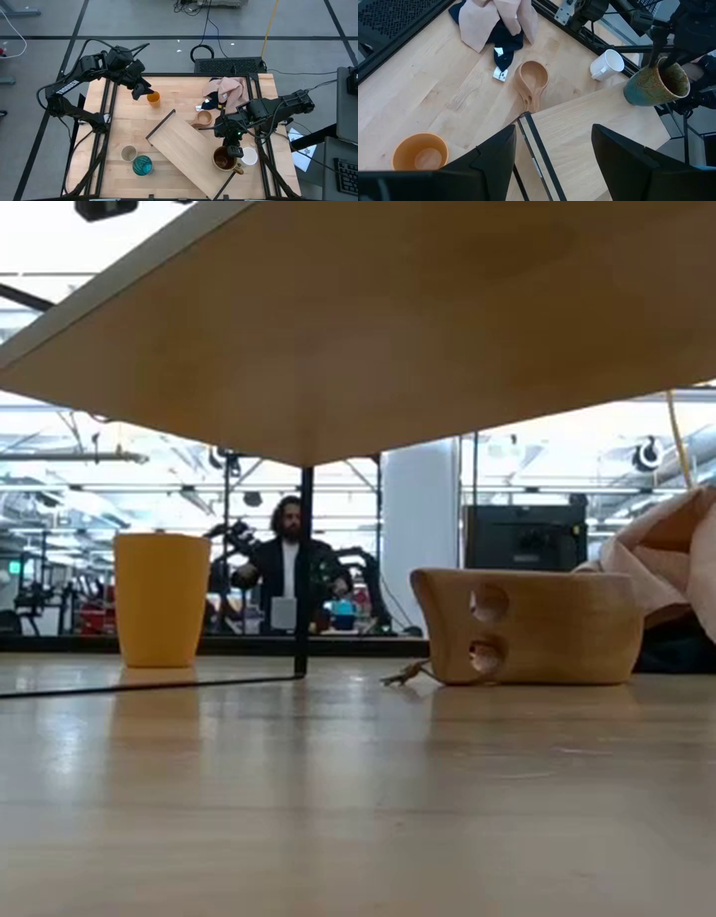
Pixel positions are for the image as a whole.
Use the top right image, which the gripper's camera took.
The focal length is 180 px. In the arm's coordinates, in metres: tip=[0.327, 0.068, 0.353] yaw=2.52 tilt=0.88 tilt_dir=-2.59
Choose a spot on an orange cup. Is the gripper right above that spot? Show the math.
Orange cup: at (420, 153)
Spot straight below the gripper: (475, 171)
Gap right in the picture ≈ -0.115 m
Gap up in the picture ≈ 0.032 m
Picture right, in the arm's axes = (cos(yaw), sin(yaw)) = (cos(2.52), sin(2.52)) = (-0.813, 0.582)
Picture up, in the arm's axes = (-sin(yaw), cos(yaw)) = (-0.582, -0.813)
Move = gap right × picture right + gap up × picture up = -0.115 × (-0.813, 0.582) + 0.032 × (-0.582, -0.813) = (0.075, -0.093) m
New position = tip + move = (0.327, 0.068) + (0.075, -0.093) = (0.402, -0.025) m
Length of the move = √(0.075² + (-0.093)²) = 0.119 m
Lined up (within 0.02 m)? 0.119 ≥ 0.02, so no
